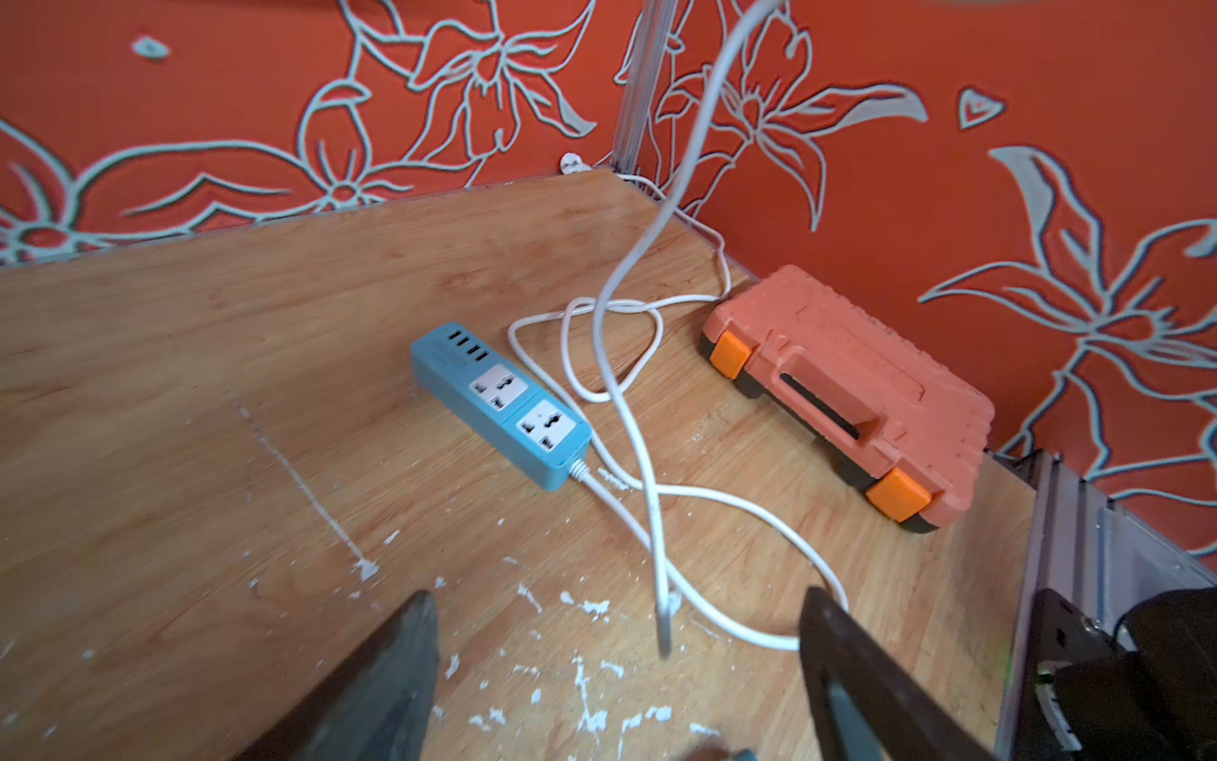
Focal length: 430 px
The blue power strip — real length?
roughly 15.9 cm
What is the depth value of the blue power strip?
roughly 32.7 cm
